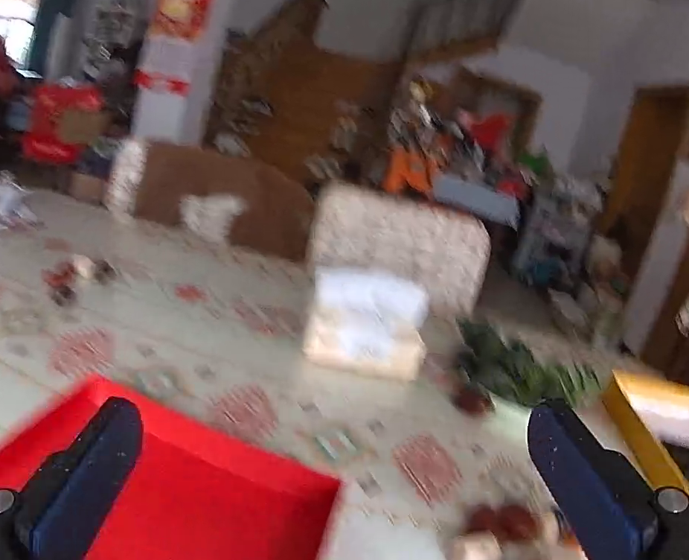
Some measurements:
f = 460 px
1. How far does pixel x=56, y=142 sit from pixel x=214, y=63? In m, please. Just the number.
1.13
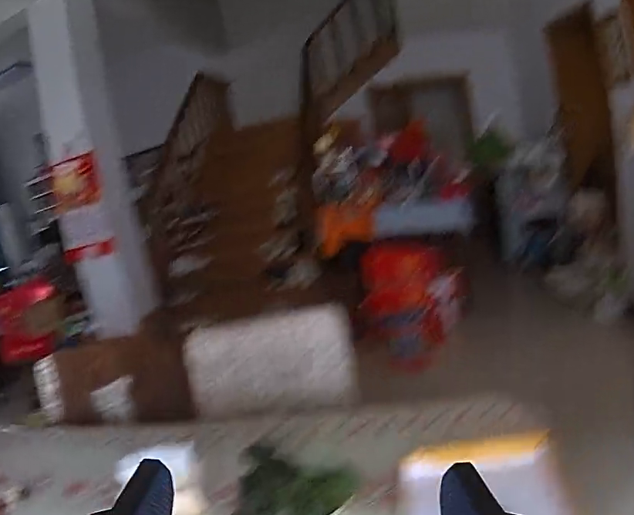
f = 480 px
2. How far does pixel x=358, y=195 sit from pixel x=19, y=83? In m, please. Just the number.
4.81
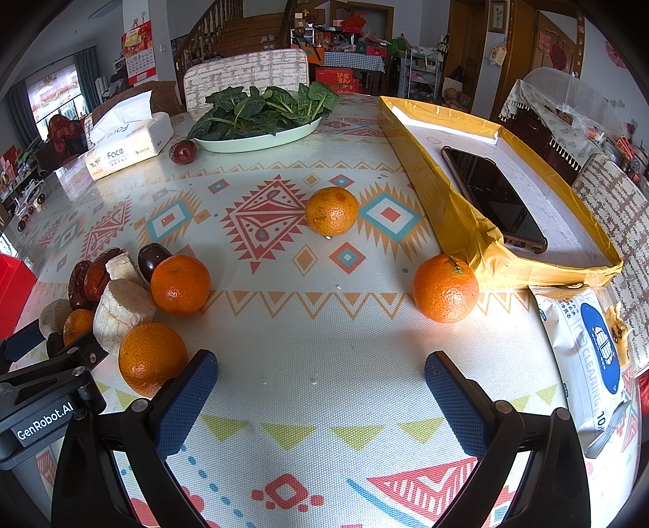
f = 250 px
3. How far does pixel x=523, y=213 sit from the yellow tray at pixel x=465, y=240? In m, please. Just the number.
0.12
